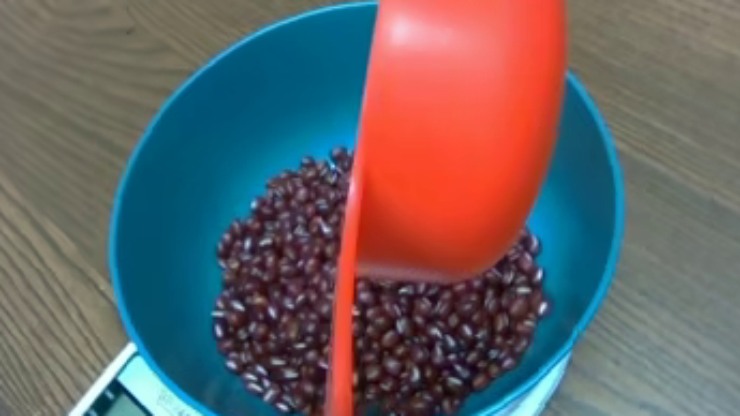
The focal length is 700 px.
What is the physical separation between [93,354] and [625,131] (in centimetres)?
28.2

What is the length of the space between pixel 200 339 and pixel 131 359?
7.0 centimetres

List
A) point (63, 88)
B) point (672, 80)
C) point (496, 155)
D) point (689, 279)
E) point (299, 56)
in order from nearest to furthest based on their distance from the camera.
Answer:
point (496, 155) → point (299, 56) → point (689, 279) → point (672, 80) → point (63, 88)

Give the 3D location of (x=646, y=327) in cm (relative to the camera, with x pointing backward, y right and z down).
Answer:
(-29.7, 11.8, 5.1)

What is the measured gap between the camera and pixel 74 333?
0.335m

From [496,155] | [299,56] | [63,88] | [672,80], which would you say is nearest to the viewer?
[496,155]

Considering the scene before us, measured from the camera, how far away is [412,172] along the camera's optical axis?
107mm

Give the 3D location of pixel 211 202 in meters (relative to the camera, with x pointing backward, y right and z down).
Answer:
(-0.287, -0.065, -0.002)

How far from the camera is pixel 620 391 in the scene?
285 millimetres

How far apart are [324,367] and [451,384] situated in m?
0.045

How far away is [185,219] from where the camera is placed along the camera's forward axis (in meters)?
0.273

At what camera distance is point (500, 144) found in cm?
10.8

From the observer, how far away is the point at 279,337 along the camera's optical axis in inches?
10.07

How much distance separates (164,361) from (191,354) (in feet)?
0.076

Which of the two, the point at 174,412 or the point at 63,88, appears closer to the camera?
the point at 174,412

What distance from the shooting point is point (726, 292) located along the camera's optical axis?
300 millimetres

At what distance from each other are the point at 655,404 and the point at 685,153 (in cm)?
12.6

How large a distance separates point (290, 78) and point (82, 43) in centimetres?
22.0

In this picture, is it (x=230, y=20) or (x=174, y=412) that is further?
(x=230, y=20)

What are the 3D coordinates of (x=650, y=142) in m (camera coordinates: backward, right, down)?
(-0.343, 0.137, -0.032)

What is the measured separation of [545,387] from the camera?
26.8 cm

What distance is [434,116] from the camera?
105 mm

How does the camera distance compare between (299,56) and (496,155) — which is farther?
(299,56)
